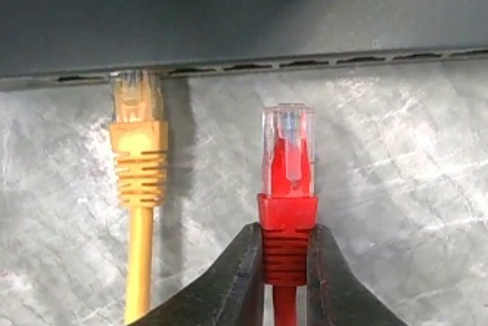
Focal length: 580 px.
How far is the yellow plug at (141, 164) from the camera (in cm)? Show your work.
Physical size: about 5.4 cm
Endpoints: (134, 71), (150, 278)
Apparent size = sqrt((150 - 134)^2 + (278 - 71)^2) = 208 px
Distance from the camera = focal length * physical size / apparent size = 580 * 5.4 / 208 = 15.1 cm
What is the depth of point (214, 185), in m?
0.16
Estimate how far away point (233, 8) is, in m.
0.14
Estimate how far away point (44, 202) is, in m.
0.16
